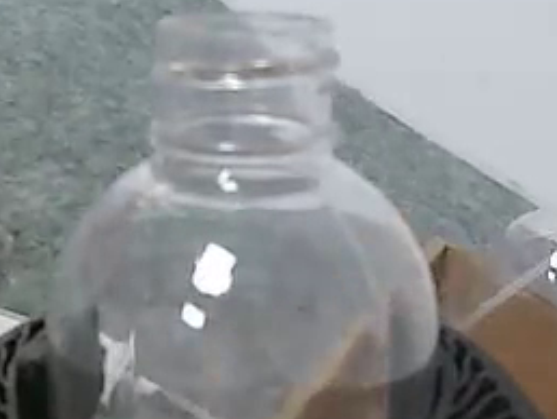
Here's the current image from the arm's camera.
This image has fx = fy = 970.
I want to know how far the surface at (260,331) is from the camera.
around 109 mm
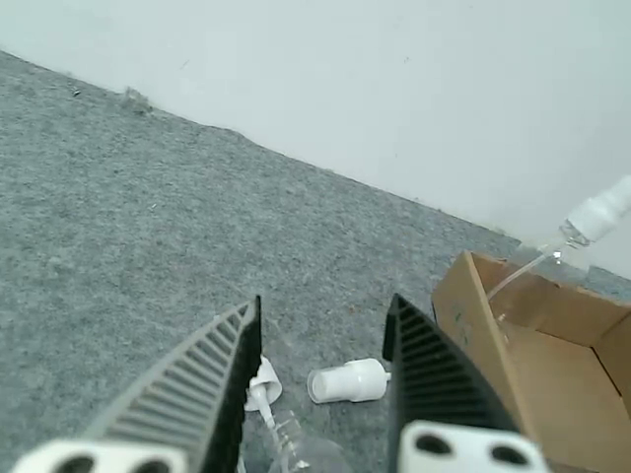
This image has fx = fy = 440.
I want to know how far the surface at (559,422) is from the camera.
around 365 mm
